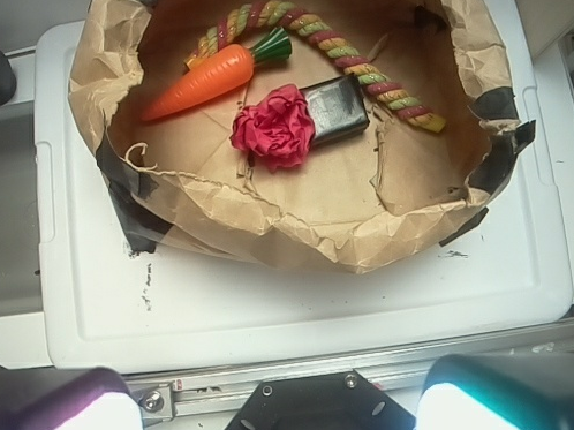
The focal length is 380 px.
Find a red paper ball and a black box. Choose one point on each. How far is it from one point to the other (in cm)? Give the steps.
Red paper ball: pixel (273, 128), depth ≈ 26.4 cm
Black box: pixel (335, 110), depth ≈ 27.9 cm
Offset in the image plane ≈ 5.0 cm
Depth offset = 27.9 - 26.4 = 1.5 cm
Total distance = √(offset in the image plane² + depth offset²) = √(5.0² + 1.5²) = 5.2 cm
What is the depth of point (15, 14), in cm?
28.9
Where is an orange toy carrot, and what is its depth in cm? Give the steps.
Location: (209, 78)
Edges: (143, 111), (288, 38)
Apparent span = √((288 - 143)² + (111 - 38)²) = 162 px
True span ≈ 12.6 cm
Distance = focal length · true span / apparent span = 380 · 12.6 / 162 = 29.6 cm
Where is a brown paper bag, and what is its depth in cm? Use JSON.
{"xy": [299, 234], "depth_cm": 18.2}
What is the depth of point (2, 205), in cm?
30.4
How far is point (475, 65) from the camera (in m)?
0.199
